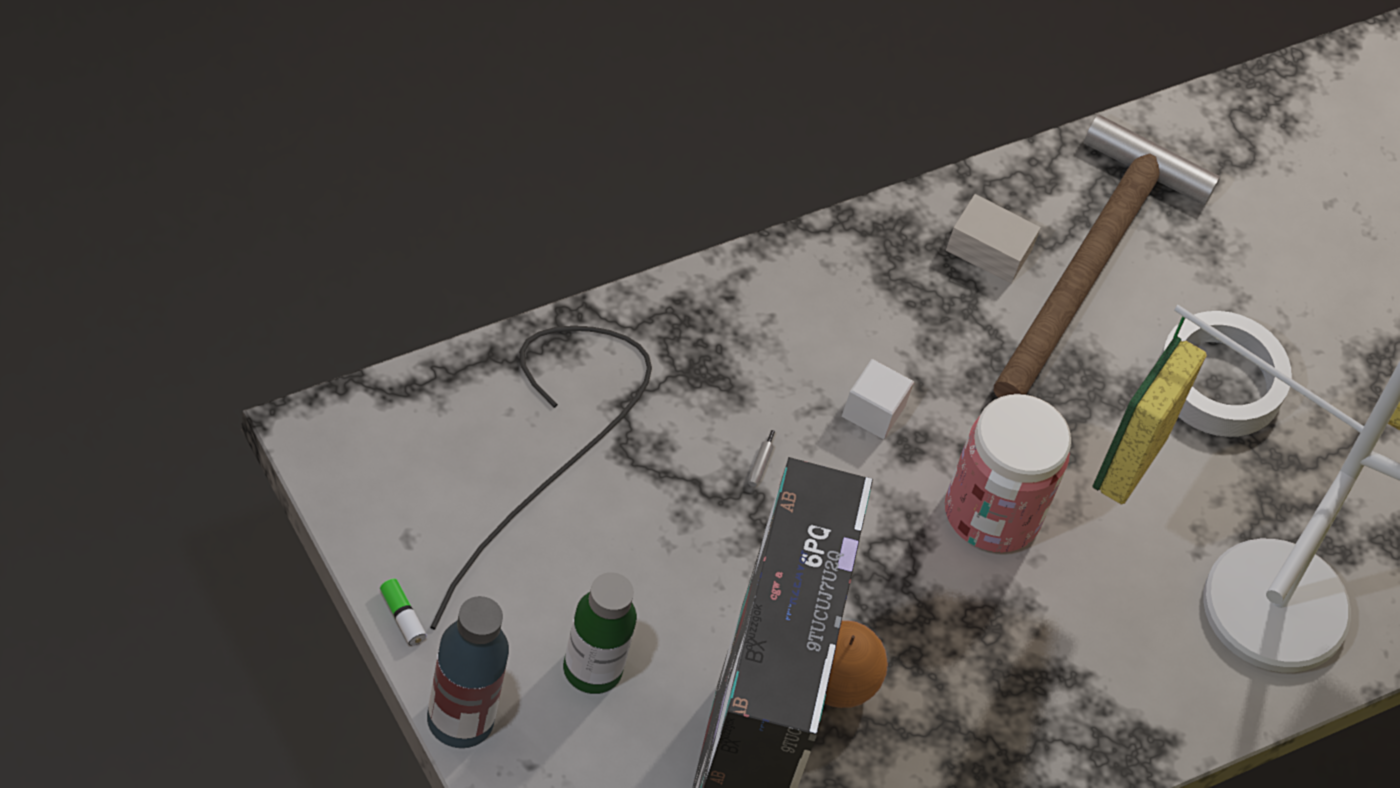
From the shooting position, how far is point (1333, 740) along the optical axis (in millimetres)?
3453

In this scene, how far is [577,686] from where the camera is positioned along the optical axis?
2619 millimetres

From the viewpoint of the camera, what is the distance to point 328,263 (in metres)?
3.586

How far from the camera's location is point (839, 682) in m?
2.604

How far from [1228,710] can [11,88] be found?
5.024 ft

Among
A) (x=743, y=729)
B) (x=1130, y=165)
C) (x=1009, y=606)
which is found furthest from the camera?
(x=1130, y=165)

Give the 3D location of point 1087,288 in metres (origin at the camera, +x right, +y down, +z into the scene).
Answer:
(0.303, -0.082, 2.868)

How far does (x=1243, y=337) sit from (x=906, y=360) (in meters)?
0.270

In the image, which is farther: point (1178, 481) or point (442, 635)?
point (1178, 481)

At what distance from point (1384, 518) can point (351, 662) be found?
1.006 m

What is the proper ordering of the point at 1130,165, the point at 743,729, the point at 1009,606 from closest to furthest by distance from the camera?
the point at 743,729, the point at 1009,606, the point at 1130,165

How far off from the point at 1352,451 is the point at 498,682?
618 millimetres

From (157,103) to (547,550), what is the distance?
114.4cm

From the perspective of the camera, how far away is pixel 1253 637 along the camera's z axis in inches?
106.94

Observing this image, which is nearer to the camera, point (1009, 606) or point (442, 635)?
point (442, 635)

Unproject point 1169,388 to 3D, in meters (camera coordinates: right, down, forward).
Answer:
(0.328, -0.004, 2.564)

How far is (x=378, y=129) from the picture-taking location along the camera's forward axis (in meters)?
3.686

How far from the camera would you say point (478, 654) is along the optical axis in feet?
8.160

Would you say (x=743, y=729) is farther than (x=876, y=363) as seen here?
No

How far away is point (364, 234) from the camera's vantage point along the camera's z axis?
11.849ft

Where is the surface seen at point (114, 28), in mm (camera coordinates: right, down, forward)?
(-592, -369, 3708)

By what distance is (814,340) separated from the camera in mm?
2825

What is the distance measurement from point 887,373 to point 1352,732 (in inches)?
35.47
